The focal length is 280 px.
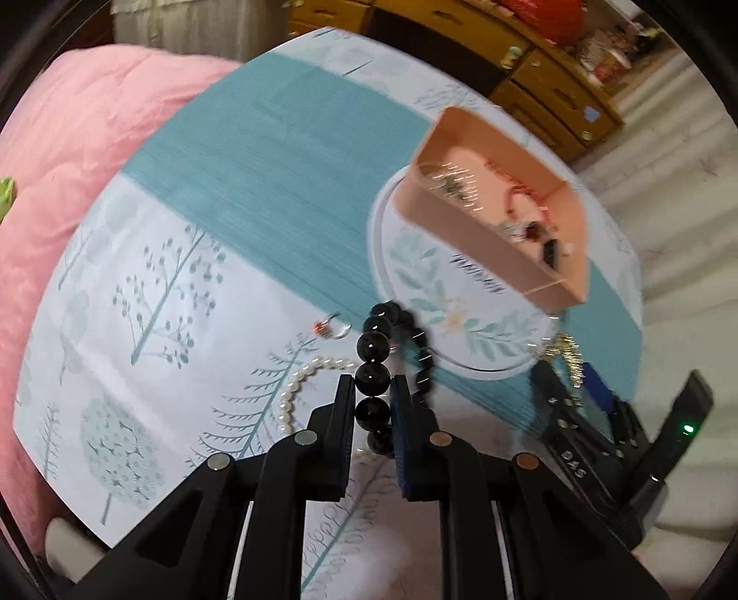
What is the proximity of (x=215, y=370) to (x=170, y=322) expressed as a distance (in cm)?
4.6

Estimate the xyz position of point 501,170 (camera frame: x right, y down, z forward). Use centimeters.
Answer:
(14.1, -15.1, 24.8)

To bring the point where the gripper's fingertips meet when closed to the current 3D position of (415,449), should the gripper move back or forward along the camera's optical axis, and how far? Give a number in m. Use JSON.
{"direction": "back", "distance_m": 0.057}

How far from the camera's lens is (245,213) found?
0.183 meters

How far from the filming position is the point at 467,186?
0.768 ft

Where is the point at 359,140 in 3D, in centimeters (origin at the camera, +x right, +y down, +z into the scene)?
(-0.7, -15.2, 21.8)

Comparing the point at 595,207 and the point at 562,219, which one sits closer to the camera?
the point at 562,219

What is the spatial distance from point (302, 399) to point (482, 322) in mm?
145

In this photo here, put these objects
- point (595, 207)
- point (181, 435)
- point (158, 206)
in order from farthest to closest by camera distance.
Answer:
point (595, 207) > point (158, 206) > point (181, 435)

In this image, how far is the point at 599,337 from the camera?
0.829 feet

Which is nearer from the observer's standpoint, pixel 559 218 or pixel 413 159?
pixel 413 159

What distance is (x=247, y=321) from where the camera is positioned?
0.562 ft

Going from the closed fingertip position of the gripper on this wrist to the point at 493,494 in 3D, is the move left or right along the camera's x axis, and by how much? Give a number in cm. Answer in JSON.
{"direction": "right", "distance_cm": 3.4}

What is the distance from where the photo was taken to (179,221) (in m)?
0.170

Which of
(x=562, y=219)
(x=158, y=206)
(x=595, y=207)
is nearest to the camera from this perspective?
(x=158, y=206)

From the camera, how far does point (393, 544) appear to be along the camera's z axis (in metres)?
0.162

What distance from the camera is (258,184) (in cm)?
18.9

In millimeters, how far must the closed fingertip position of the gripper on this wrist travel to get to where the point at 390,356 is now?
61

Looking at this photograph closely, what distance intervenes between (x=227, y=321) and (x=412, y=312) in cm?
12.6

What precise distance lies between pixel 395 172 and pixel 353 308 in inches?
4.89

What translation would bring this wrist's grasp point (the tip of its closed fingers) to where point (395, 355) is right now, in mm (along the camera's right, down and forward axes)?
(19, -6, 60)

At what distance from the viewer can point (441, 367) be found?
0.644ft

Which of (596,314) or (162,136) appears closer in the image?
(162,136)

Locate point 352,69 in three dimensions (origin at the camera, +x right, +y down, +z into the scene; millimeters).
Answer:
(-18, -286, 241)

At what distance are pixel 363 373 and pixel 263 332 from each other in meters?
0.085

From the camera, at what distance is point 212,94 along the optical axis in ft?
0.640

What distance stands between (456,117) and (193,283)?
0.855 ft
